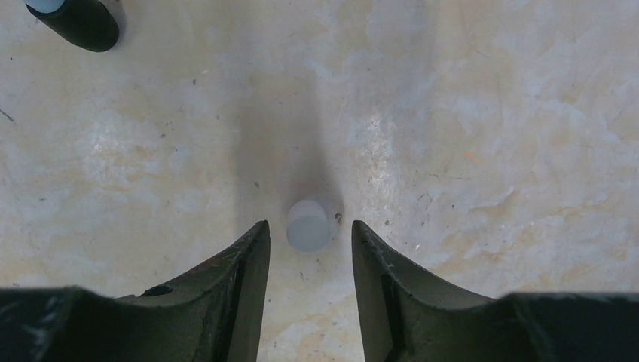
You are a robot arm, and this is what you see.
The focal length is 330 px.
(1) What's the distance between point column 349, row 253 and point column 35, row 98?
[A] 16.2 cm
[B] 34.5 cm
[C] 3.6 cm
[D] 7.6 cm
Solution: A
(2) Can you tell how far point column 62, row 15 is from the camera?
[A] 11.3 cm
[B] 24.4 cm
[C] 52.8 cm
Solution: A
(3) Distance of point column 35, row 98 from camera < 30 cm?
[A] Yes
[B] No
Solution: A
